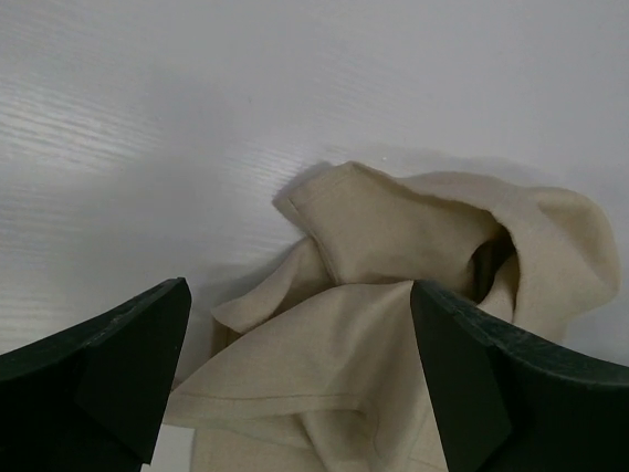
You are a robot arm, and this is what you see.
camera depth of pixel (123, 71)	21 cm
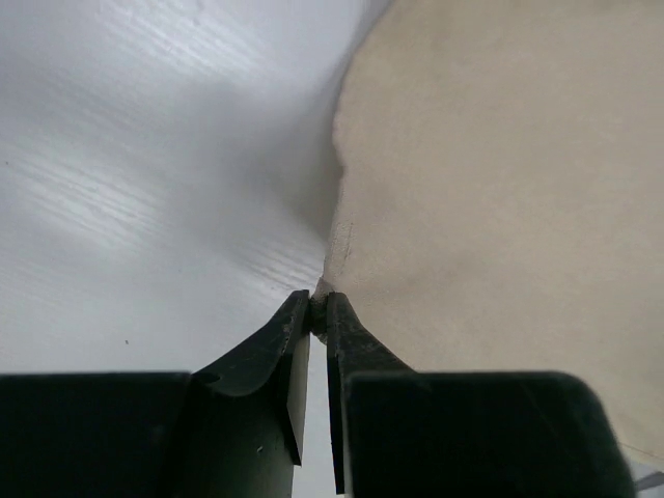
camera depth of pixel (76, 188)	20 cm
